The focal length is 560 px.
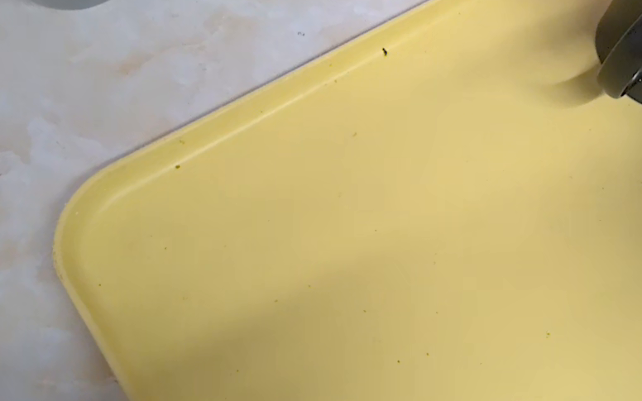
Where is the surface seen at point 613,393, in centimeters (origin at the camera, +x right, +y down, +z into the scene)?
(13.3, 8.2, 23.1)

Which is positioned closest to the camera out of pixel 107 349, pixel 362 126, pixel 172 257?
pixel 107 349

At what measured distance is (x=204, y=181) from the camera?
267 mm

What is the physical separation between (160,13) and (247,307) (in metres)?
0.153

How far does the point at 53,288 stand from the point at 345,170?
4.96 inches

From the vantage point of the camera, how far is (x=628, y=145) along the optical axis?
0.929 ft

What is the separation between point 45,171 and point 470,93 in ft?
0.661

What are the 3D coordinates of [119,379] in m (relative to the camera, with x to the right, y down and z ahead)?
(-0.069, 0.061, 0.226)

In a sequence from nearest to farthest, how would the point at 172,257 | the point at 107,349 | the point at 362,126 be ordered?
the point at 107,349 → the point at 172,257 → the point at 362,126

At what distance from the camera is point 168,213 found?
10.26 inches

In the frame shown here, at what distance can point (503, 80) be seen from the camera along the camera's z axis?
11.65 inches

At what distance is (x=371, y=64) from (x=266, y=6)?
0.065 meters

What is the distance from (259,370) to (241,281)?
0.036 m

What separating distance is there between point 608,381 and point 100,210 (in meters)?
0.233

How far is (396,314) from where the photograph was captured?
9.62 inches

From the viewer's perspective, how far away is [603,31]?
0.297 m

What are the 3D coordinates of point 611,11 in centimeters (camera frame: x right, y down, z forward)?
(16.6, -10.1, 28.6)

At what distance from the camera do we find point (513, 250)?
257 mm

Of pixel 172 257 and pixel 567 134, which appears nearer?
pixel 172 257

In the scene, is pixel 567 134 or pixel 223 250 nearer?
pixel 223 250

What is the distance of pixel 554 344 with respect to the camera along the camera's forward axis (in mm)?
239

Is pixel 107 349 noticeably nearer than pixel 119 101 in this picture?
Yes

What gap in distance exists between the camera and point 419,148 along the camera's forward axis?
27.7 centimetres
